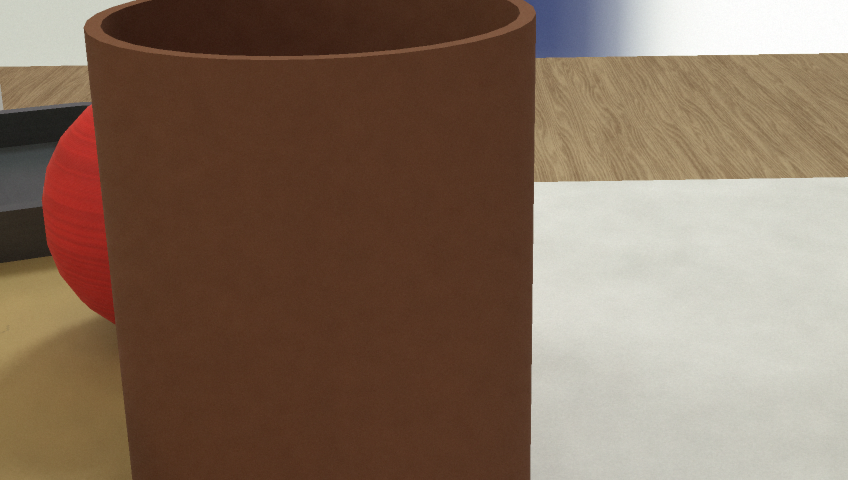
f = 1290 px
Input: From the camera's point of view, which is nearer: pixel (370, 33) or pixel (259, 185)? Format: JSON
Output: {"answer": "pixel (259, 185)"}
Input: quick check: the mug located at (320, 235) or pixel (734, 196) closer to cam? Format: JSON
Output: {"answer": "mug located at (320, 235)"}
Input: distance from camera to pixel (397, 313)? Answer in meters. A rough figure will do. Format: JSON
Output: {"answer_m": 0.23}
